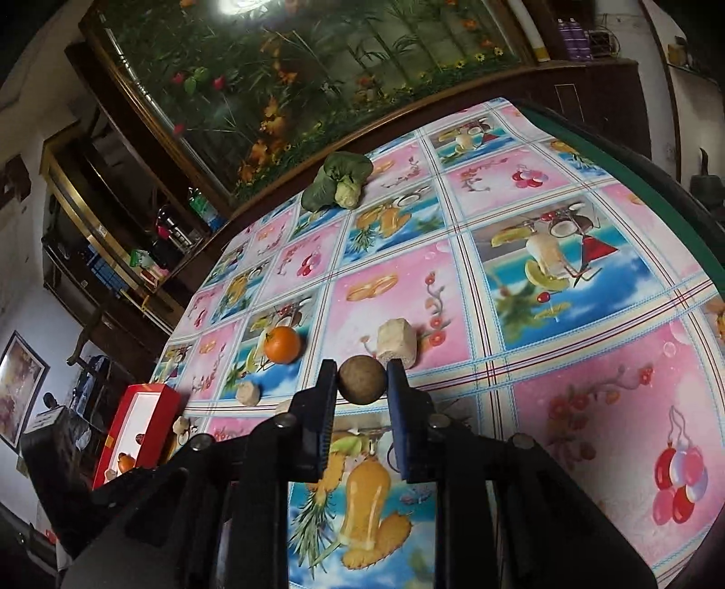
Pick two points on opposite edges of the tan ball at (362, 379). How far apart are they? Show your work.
Actual size ≈ 2.2 cm
Edges: (362, 354), (362, 404)
Size in pixels = 404 − 354 = 50 px
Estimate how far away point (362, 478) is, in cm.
14.1
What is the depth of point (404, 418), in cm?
7.9
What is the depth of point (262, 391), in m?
0.24
